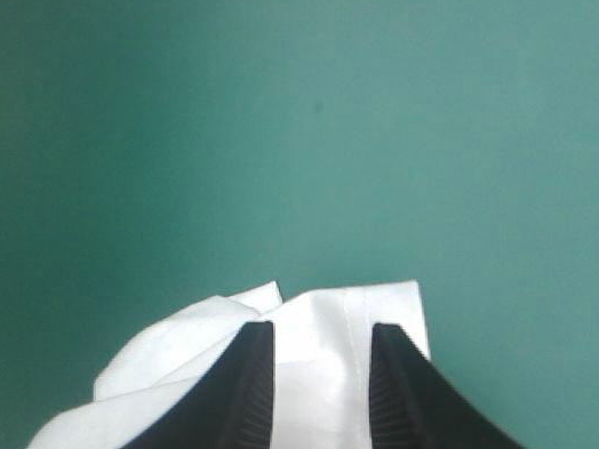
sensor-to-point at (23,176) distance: 22.6 cm
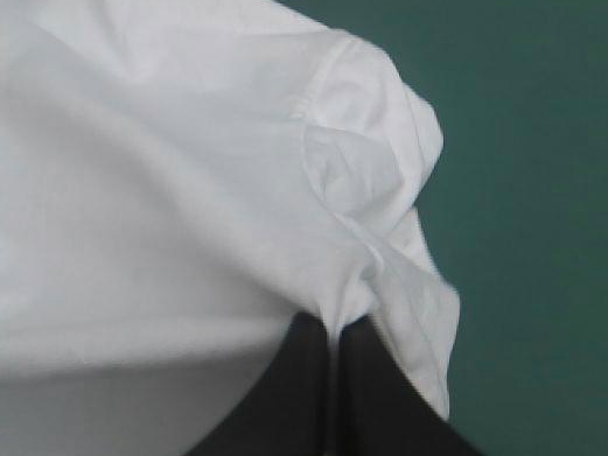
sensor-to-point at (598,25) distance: 32.6 cm
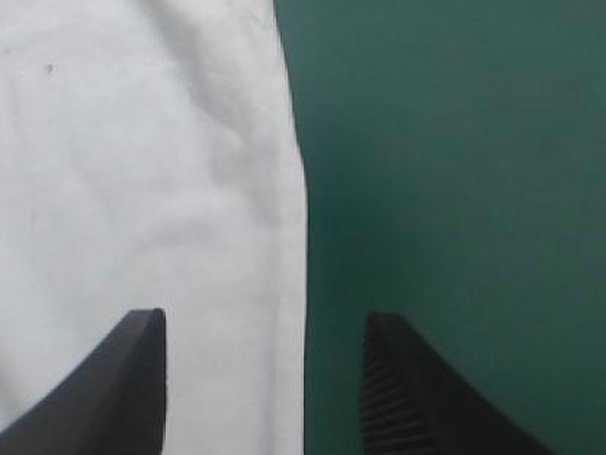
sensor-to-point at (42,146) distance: 23.5 cm
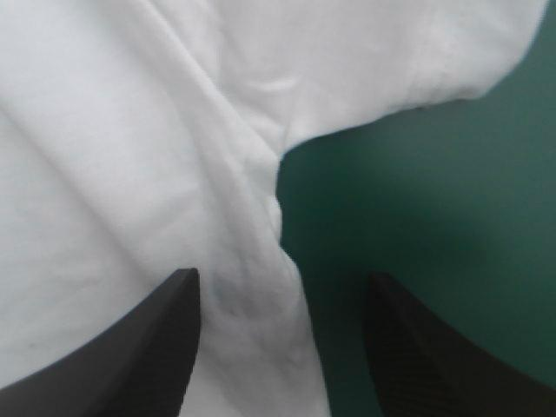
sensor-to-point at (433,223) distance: 12.6 cm
